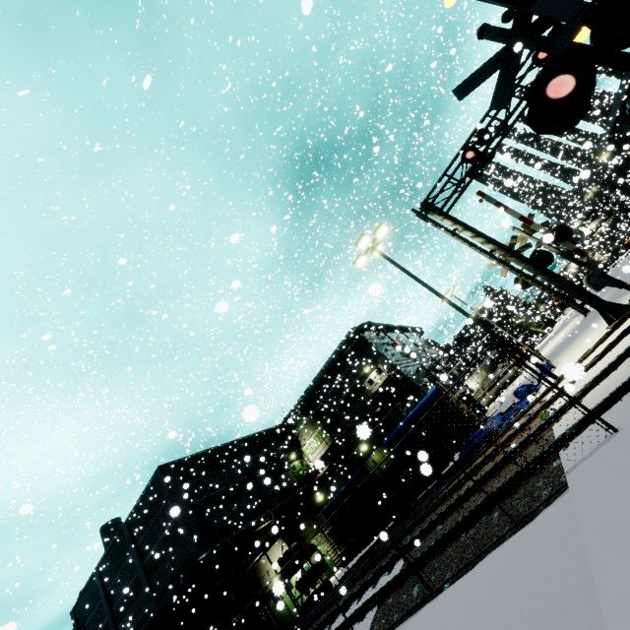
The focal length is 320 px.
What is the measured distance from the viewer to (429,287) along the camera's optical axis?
14477 mm

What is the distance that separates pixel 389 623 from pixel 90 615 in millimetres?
43518

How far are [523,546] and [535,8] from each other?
307 inches

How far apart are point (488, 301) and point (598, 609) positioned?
3.80 metres

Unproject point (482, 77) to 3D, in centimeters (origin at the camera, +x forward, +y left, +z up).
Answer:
(512, -273, 386)

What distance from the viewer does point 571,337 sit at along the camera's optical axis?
1959cm

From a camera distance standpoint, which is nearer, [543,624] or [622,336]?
[543,624]

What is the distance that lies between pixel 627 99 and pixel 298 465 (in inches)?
2010

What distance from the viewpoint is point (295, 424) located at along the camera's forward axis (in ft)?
128

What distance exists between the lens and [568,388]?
14.5 feet

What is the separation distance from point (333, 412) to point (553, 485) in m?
32.3

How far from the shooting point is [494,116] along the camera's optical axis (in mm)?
13414

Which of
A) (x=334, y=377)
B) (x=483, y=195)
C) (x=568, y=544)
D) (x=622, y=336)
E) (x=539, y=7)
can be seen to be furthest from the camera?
(x=334, y=377)

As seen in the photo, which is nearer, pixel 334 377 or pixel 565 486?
pixel 565 486

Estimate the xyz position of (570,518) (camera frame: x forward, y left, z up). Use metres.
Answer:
(4.10, -3.33, -2.65)

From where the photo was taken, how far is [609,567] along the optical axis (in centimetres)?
264

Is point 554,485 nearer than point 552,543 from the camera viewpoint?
No

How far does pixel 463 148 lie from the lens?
14016 mm

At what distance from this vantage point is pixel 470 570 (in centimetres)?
528

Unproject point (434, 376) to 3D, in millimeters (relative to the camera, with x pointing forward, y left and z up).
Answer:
(37688, -14309, -7361)

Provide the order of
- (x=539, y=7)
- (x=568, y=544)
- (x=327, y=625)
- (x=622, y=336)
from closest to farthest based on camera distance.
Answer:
(x=568, y=544) < (x=539, y=7) < (x=622, y=336) < (x=327, y=625)

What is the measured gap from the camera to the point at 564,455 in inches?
212

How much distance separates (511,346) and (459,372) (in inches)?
1539
